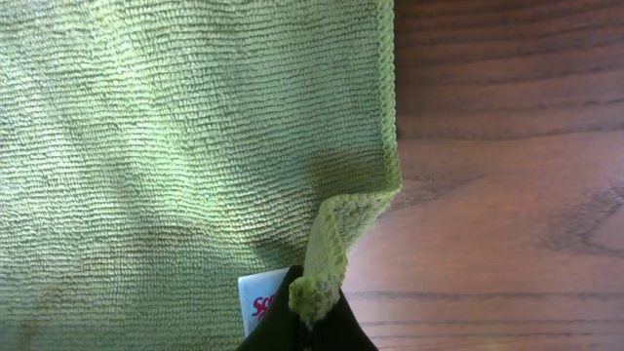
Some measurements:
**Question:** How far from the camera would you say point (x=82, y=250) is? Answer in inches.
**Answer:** 4.9 inches.

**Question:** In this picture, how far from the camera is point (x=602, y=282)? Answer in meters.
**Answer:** 0.136 meters.

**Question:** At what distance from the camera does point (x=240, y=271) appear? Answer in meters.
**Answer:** 0.124 meters.

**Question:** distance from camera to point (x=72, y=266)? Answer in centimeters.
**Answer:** 12.7 centimeters.

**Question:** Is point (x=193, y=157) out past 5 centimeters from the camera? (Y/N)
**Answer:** Y.

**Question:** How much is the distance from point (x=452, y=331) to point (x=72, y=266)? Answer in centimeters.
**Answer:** 17.5 centimeters.

